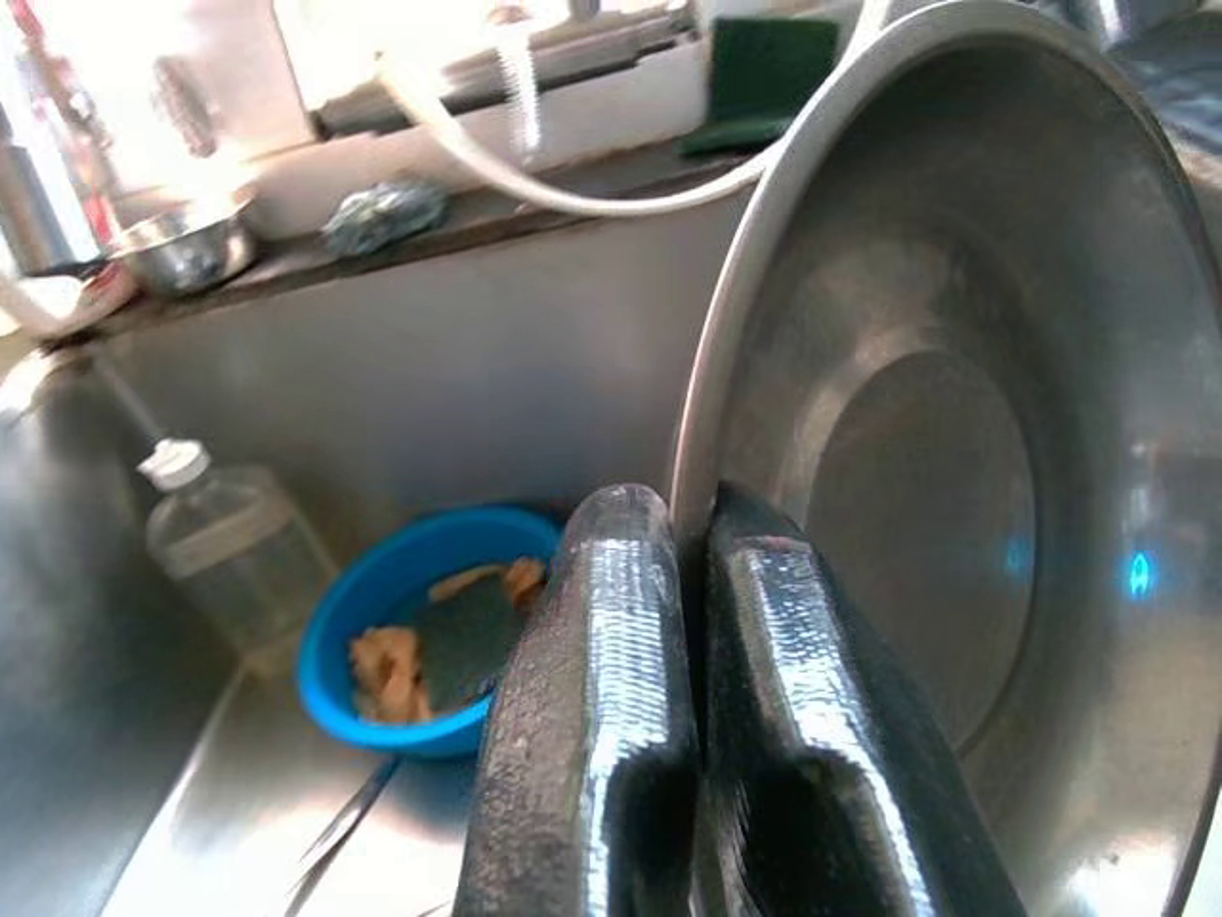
Operator: To group a napkin with the small steel bowl located at [193, 247], which side of the photo, right or left, should it be placed on?
Robot: left
Operator: Does the small steel bowl located at [193, 247] fall inside the left half of the frame?
Robot: yes
Operator: In an unaltered print of this photo, which half, left or right, should you tell a friend to check for the blue bowl located at [379, 591]?
Robot: left
